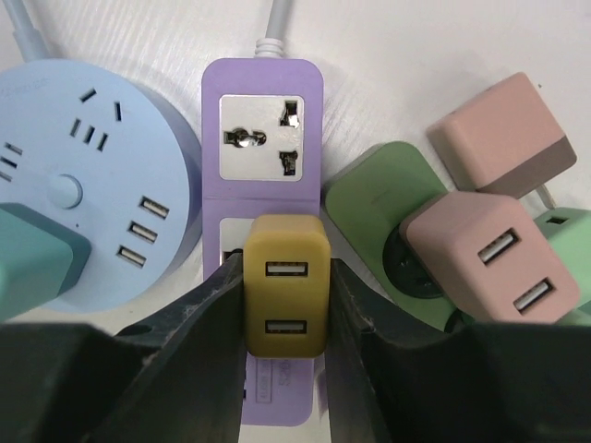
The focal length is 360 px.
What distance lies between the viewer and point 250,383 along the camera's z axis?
15.9cm

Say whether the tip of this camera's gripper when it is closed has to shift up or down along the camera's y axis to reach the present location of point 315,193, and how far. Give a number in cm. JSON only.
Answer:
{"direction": "up", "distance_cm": 2.9}

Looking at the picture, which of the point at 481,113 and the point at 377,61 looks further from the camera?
the point at 377,61

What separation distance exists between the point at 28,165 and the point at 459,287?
0.17 meters

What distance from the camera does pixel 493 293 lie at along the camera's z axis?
4.00 inches

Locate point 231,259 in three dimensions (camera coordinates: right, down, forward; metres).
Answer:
(-0.023, 0.015, 0.135)

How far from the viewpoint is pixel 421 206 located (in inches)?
5.64

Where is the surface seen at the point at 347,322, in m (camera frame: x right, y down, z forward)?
(0.014, 0.026, 0.090)

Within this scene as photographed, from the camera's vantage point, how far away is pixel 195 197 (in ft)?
0.52

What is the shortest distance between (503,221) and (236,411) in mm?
100

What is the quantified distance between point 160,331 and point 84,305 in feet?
0.36

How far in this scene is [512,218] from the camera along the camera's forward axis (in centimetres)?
10.0

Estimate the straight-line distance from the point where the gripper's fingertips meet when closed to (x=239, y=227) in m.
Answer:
0.03

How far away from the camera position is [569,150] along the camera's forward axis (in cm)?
14.6

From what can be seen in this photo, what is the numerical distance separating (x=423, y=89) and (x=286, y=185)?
0.268ft

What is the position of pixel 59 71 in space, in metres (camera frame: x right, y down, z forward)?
(-0.095, -0.060, 0.146)

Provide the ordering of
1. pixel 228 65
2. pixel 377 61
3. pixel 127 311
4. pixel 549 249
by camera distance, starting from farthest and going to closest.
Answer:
1. pixel 127 311
2. pixel 377 61
3. pixel 228 65
4. pixel 549 249

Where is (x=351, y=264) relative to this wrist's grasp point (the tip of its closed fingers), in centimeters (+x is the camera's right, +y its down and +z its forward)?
(3.1, 0.4, 2.7)

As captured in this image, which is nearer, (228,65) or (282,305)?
(282,305)

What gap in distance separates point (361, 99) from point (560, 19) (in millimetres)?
94

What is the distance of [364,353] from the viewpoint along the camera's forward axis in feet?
0.23

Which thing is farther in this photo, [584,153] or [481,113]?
[584,153]

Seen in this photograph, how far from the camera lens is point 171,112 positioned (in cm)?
16.2

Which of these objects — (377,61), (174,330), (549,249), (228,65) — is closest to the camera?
(174,330)

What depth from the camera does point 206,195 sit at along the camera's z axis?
0.15 metres

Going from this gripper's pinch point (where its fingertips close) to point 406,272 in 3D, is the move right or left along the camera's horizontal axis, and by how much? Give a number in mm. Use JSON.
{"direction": "right", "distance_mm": 50}

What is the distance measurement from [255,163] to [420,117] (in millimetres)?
83
